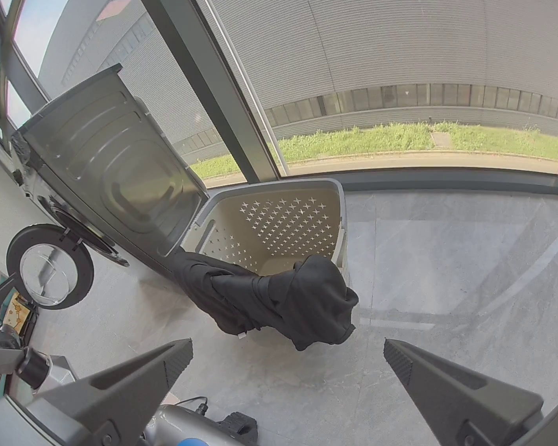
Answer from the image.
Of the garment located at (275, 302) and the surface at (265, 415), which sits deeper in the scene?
surface at (265, 415)
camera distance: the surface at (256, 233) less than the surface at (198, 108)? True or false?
true
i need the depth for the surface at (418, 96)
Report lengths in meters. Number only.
0.562
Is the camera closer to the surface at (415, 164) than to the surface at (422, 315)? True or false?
false
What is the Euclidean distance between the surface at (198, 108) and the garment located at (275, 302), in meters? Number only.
0.893
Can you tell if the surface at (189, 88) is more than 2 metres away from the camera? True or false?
false
